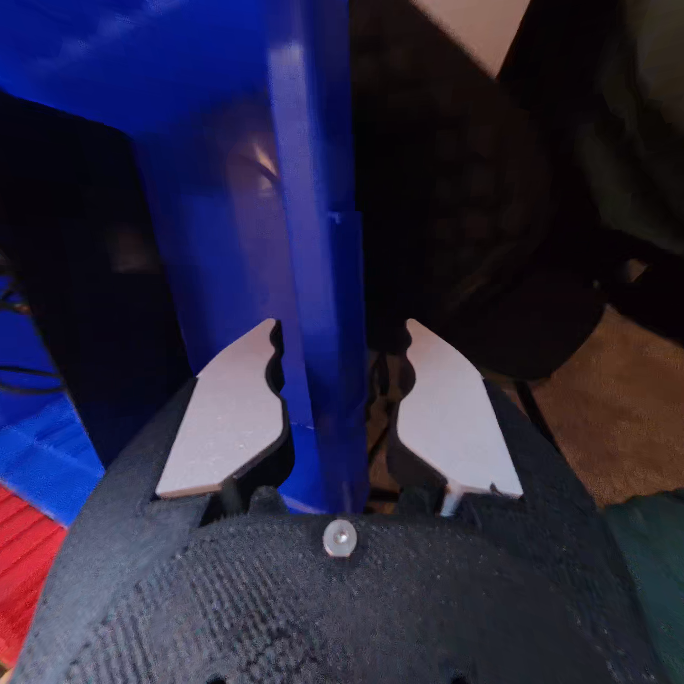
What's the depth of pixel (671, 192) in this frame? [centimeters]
It's roughly 14.5 cm from the lens.

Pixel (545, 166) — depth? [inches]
Around 4.5 in.

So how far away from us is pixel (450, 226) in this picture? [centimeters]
The depth is 12.9 cm.

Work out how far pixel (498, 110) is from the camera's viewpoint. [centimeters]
11.1 cm, roughly.

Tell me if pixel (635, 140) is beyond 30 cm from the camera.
no

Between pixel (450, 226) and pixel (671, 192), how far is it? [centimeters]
The distance is about 12.1 cm.

